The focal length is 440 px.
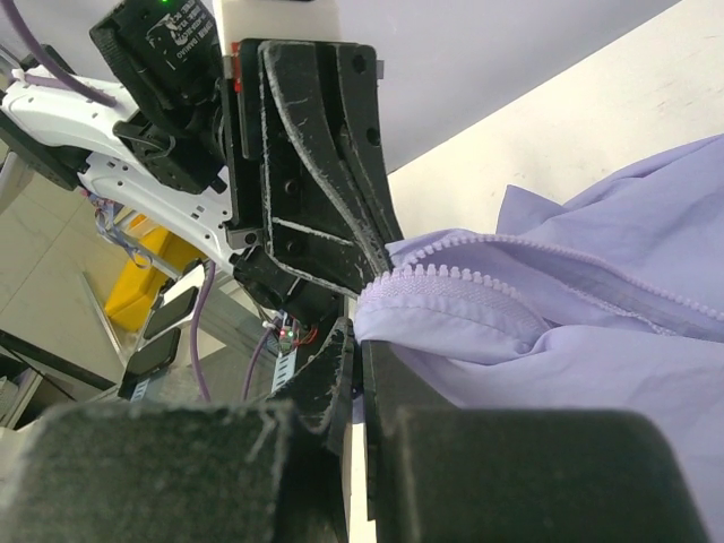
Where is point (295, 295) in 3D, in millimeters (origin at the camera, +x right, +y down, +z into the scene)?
(-84, 26, 546)

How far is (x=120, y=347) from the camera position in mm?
2618

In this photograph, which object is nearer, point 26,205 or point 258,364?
point 258,364

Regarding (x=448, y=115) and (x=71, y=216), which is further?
(x=71, y=216)

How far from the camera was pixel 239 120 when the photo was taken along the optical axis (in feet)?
0.66

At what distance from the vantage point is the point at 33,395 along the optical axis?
7.152 ft

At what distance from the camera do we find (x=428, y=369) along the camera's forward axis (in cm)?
12.8

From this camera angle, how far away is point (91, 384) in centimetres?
245.2

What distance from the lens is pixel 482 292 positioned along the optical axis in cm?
13.2

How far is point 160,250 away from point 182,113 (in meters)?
2.41

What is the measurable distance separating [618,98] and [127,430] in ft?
1.99

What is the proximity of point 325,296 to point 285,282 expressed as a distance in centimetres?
7.3

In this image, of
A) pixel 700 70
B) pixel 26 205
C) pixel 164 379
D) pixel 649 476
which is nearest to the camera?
pixel 649 476

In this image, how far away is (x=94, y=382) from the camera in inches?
97.25

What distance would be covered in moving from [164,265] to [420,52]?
2057 millimetres

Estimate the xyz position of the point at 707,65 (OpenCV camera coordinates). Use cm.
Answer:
(35.9, -21.9, 45.6)

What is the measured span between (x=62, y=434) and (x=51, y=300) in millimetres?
2962

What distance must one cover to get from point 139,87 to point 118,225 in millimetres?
2111

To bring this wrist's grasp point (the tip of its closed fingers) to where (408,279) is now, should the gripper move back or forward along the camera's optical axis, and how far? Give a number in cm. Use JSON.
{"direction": "back", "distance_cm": 2.2}

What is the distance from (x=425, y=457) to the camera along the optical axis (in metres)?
0.03

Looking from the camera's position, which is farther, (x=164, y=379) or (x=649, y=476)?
(x=164, y=379)

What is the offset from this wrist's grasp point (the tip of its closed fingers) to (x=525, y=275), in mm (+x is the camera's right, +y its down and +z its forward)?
(67, -17, 28)

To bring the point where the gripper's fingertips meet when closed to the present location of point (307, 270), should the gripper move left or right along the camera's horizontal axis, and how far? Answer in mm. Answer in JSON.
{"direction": "left", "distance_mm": 26}

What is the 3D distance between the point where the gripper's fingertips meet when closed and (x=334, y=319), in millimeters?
424

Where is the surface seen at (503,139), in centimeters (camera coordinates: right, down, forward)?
(18.8, -18.1, 58.9)

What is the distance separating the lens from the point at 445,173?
62.4 centimetres

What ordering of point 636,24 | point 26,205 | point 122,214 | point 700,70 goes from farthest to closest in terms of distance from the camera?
point 26,205
point 122,214
point 636,24
point 700,70
